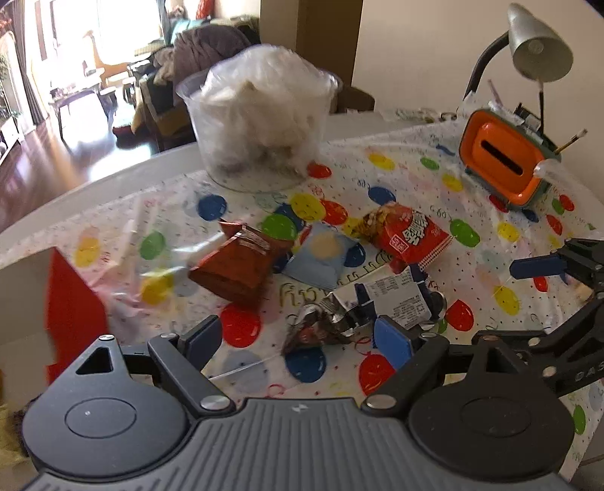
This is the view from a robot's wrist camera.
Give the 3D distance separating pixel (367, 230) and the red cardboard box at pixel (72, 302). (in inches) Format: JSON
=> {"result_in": 12.8}
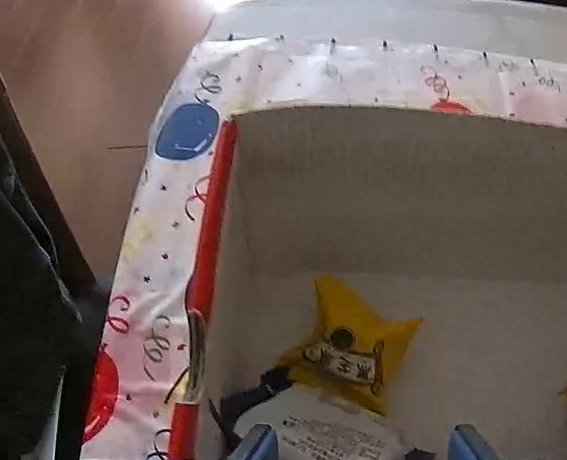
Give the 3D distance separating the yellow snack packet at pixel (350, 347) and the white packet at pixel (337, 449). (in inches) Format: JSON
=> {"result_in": 2.2}
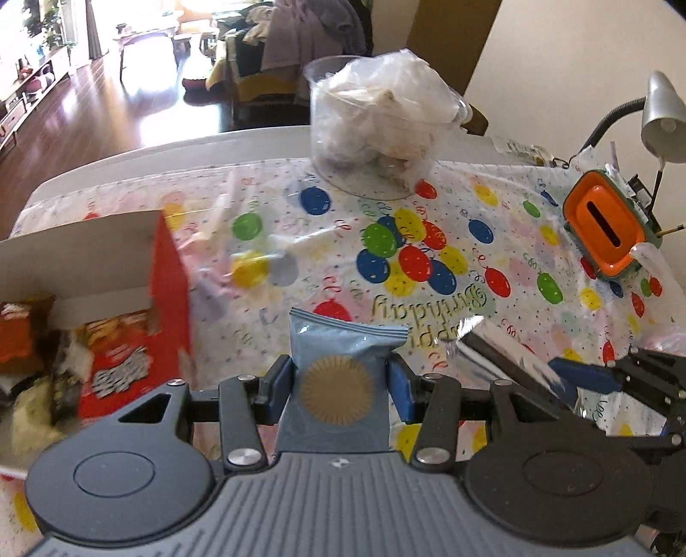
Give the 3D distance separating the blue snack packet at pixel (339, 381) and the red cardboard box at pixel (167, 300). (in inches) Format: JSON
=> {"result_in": 6.4}
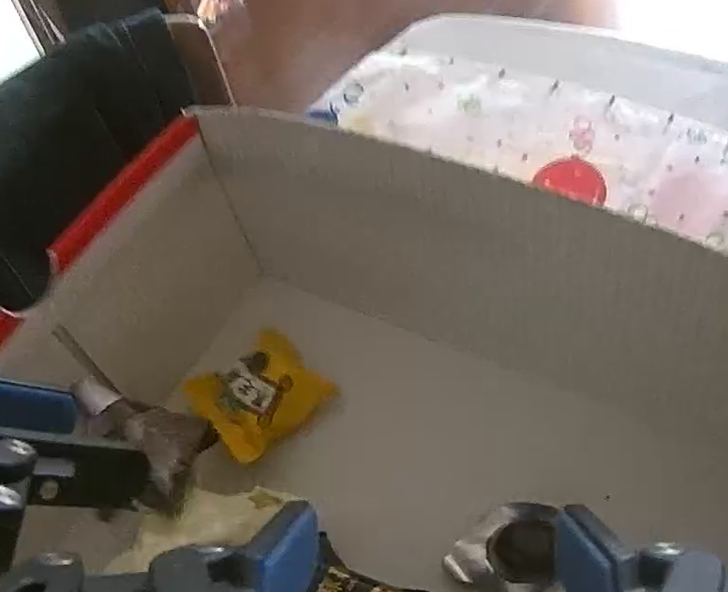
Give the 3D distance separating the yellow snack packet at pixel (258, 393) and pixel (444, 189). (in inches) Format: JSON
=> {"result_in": 4.6}
